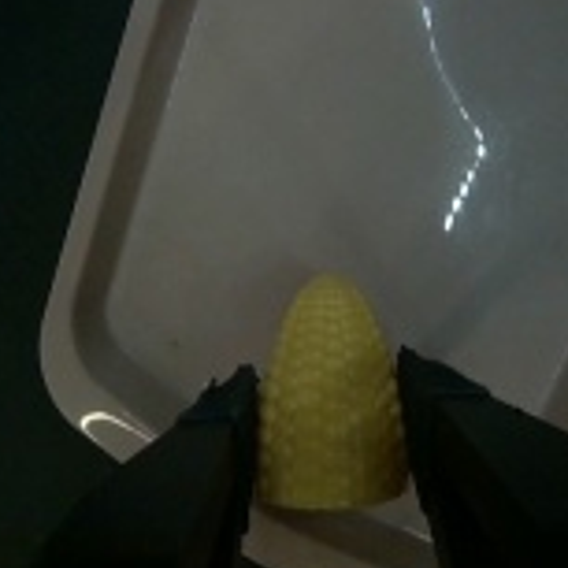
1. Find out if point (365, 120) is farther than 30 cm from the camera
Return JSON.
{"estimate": false}
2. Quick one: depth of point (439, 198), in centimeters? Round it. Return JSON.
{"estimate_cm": 16}
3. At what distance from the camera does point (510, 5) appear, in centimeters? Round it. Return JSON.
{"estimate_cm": 15}
